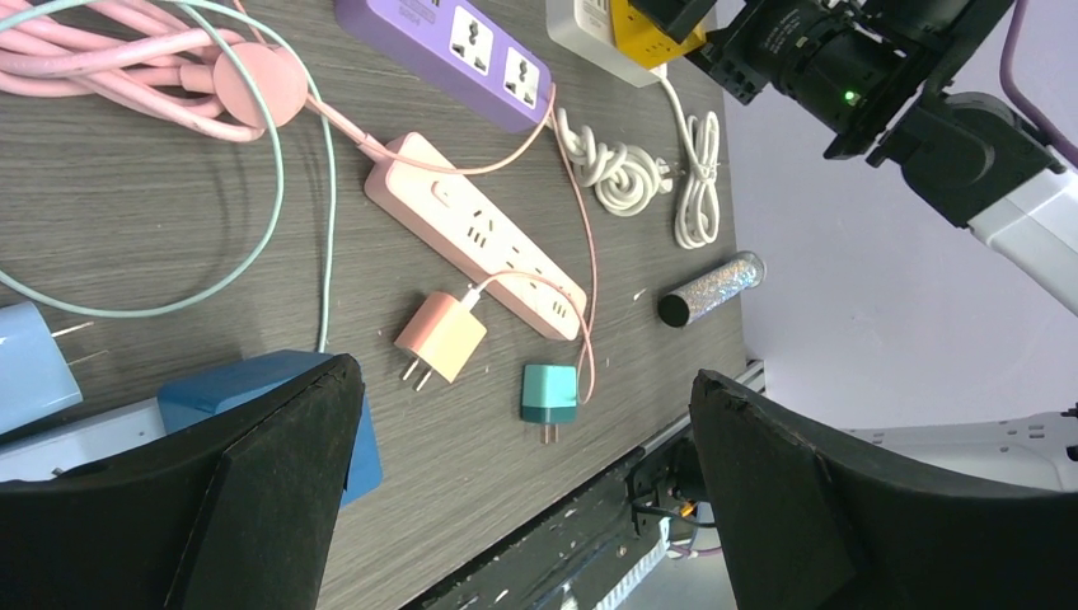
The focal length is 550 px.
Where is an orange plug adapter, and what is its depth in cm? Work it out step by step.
Location: (443, 333)
Edges: (413, 316), (468, 356)
Span in pixels = √((468 − 413)² + (356 − 316)²) = 68 px
True span ≈ 4.3 cm
Distance from the camera = focal length × true span ÷ span in pixels = 550 × 4.3 ÷ 68 = 34.8 cm
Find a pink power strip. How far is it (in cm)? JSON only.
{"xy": [436, 202], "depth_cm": 33.8}
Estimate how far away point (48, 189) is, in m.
0.220
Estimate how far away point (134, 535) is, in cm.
6.2
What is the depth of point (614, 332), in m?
0.535
